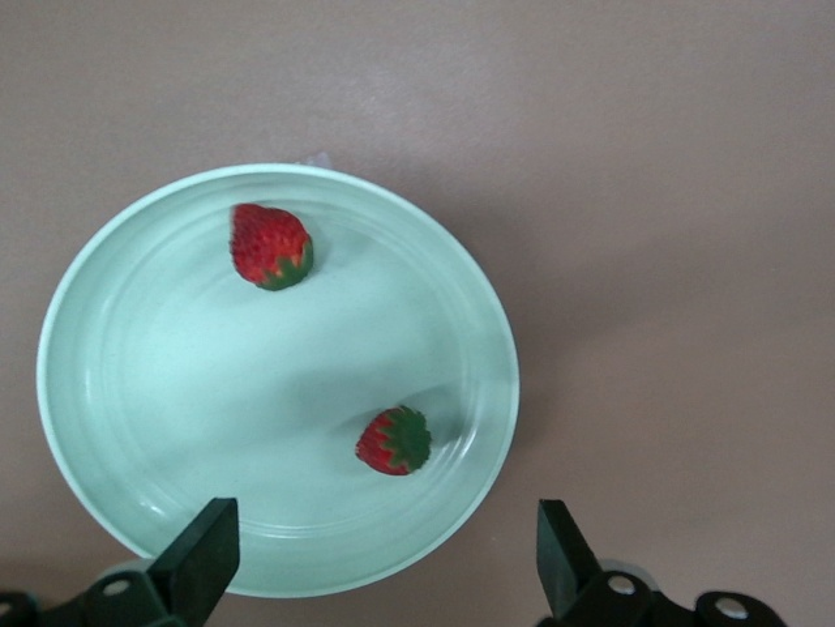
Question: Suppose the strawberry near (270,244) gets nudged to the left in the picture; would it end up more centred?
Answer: no

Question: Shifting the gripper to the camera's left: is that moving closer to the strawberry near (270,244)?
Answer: yes

